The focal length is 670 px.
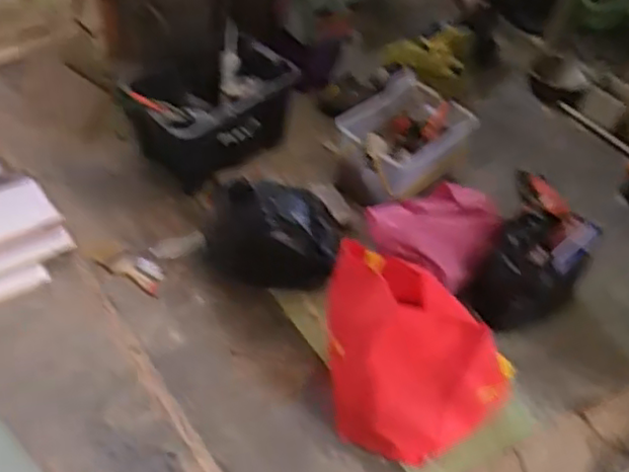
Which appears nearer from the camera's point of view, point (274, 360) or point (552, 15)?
point (274, 360)

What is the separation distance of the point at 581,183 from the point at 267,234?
994mm

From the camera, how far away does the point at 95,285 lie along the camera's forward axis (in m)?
1.582

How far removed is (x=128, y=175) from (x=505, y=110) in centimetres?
108.2

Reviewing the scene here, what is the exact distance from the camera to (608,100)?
202.5 cm

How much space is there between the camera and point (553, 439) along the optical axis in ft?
4.879

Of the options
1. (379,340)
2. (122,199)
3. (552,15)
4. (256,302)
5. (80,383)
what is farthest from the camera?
(552,15)

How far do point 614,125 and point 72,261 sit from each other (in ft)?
5.148

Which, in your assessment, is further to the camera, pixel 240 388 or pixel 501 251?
pixel 501 251

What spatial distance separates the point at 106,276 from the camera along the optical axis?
1.615 m

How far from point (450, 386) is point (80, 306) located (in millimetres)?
842

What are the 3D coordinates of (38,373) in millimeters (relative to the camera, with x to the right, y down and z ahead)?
(-602, 300, 1443)

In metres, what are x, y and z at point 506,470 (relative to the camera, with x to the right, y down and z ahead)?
(0.397, 0.485, 1.421)

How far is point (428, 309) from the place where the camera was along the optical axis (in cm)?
128.0

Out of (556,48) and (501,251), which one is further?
(556,48)

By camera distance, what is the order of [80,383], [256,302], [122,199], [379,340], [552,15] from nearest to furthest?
[379,340] < [80,383] < [256,302] < [122,199] < [552,15]

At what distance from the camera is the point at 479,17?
233.6cm

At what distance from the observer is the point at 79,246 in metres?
1.703

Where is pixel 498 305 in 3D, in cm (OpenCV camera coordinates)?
(42.9, 16.2, 160.1)

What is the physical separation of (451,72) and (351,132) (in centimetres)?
49.0

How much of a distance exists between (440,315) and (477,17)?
1.426 metres

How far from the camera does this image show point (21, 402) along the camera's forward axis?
1.398m

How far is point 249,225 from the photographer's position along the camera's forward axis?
1.524 metres
